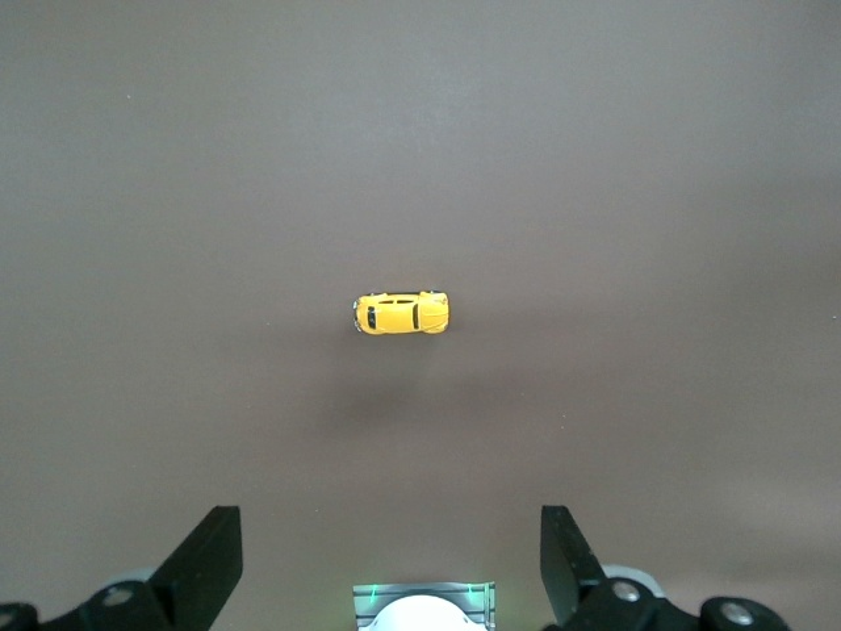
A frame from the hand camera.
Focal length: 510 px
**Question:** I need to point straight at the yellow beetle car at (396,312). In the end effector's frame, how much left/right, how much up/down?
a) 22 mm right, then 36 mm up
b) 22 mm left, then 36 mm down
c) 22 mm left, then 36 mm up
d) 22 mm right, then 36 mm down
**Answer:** c

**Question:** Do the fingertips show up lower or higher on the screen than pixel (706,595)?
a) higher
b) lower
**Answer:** a

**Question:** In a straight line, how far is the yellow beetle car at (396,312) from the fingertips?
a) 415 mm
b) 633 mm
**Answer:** a

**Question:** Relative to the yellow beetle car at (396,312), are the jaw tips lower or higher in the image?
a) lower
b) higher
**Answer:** a

